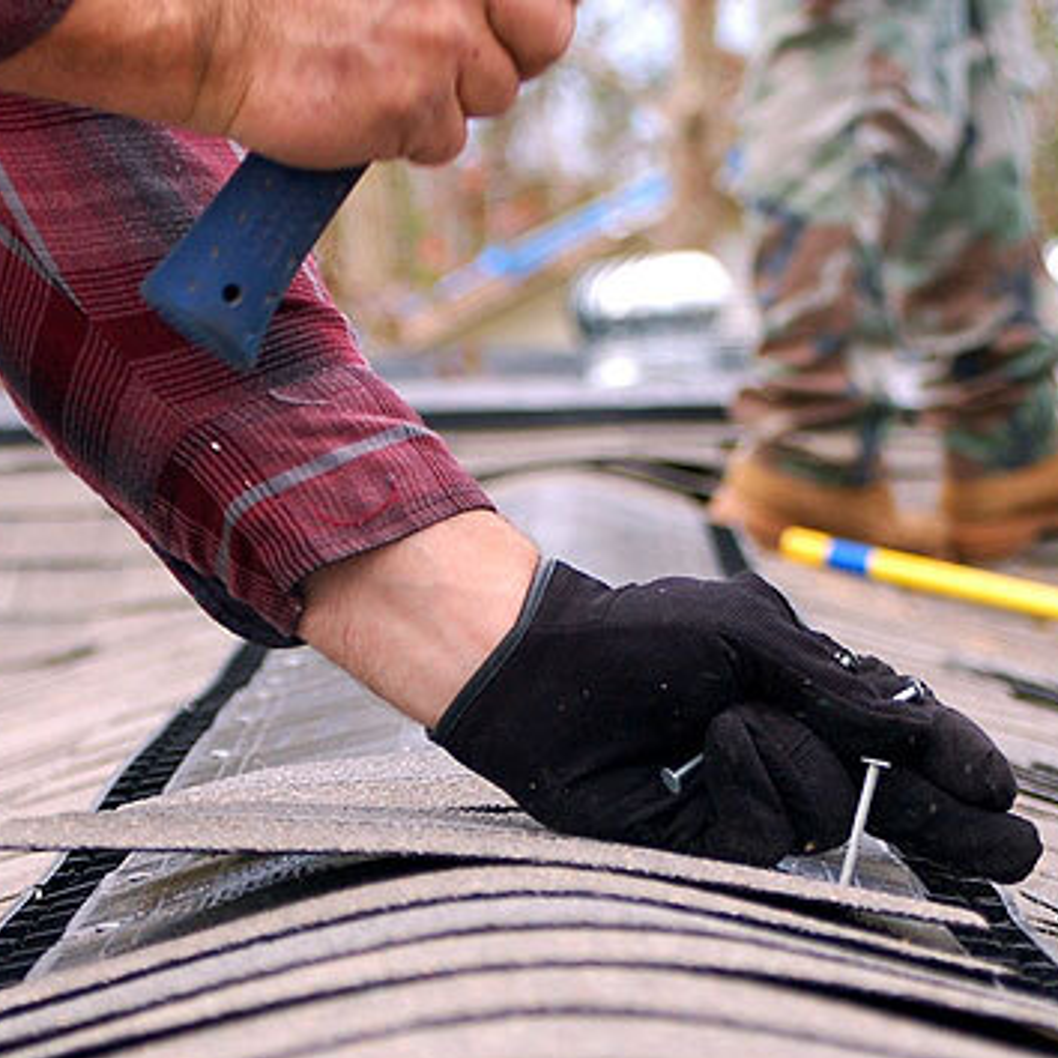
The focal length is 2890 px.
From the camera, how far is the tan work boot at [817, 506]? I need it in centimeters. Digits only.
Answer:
324.8
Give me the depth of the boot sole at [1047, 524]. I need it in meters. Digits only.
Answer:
3.400
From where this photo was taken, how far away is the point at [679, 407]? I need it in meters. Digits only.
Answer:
3.798
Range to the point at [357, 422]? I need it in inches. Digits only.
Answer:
67.6
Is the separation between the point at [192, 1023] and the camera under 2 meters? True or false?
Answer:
true
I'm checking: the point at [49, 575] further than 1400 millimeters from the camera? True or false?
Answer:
true
